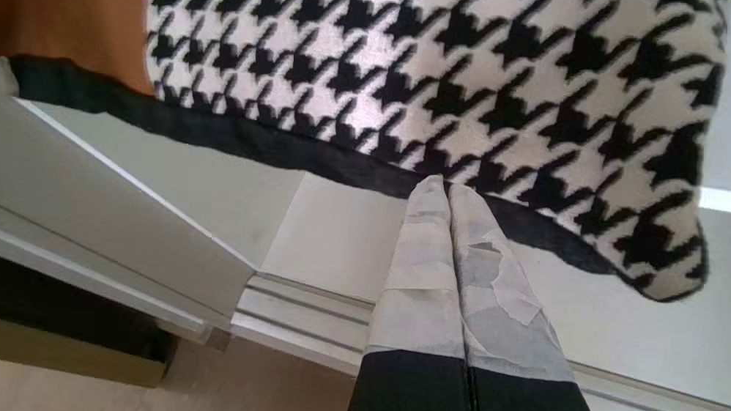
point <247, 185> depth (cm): 70.4
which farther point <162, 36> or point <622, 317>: point <622, 317>
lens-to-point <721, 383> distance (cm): 50.9
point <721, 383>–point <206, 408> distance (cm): 72.4
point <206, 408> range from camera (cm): 76.2
